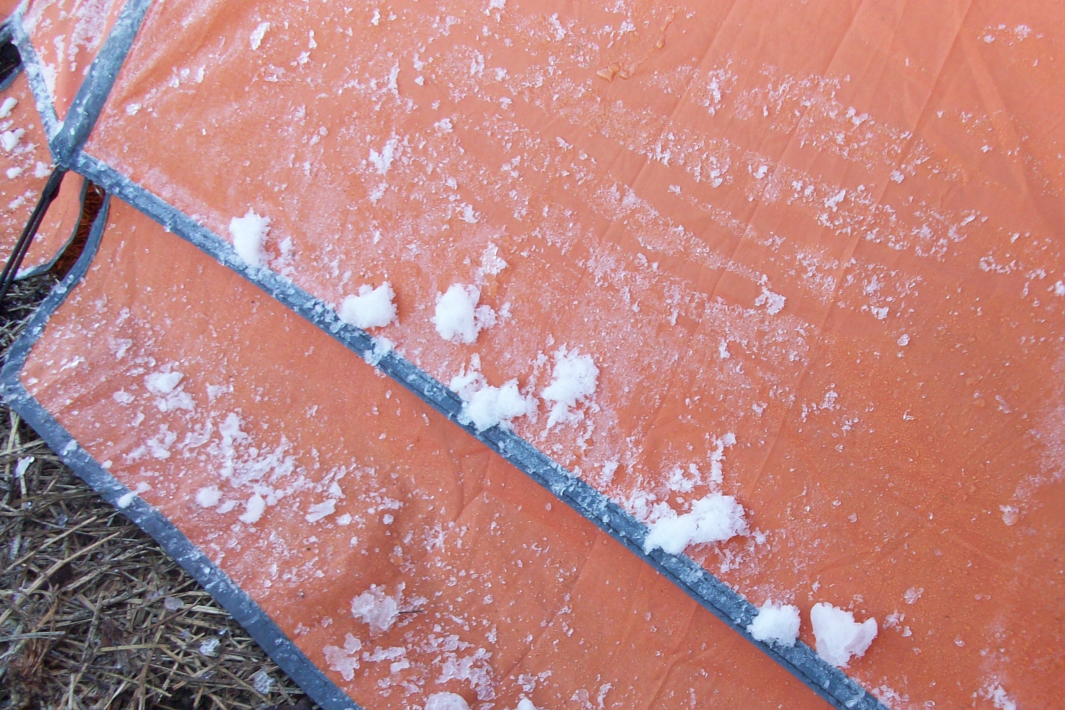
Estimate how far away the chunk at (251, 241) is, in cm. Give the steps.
Opposite edges: (249, 210), (249, 265)
Physical size: about 4.6 cm
Size in the image = 265 - 210 = 55 px
Focal length: about 1310 px
Distance = focal length * physical size / size in the image = 1310 * 4.6 / 55 = 109.6 cm
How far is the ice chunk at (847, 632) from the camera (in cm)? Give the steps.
Opposite edges: (812, 631), (877, 631)
Physical size: about 4.1 cm
Size in the image = 877 - 812 = 65 px
Distance = focal length * physical size / size in the image = 1310 * 4.1 / 65 = 82.6 cm
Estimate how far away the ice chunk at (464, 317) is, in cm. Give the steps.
Opposite edges: (433, 318), (495, 317)
Physical size: about 4.7 cm
Size in the image = sqrt((495 - 433)^2 + (318 - 317)^2) = 62 px
Distance = focal length * physical size / size in the image = 1310 * 4.7 / 62 = 99.3 cm
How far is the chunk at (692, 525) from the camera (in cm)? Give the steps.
Opposite edges: (645, 539), (743, 511)
Physical size: about 6.9 cm
Size in the image = sqrt((743 - 645)^2 + (539 - 511)^2) = 102 px
Distance = focal length * physical size / size in the image = 1310 * 6.9 / 102 = 88.6 cm
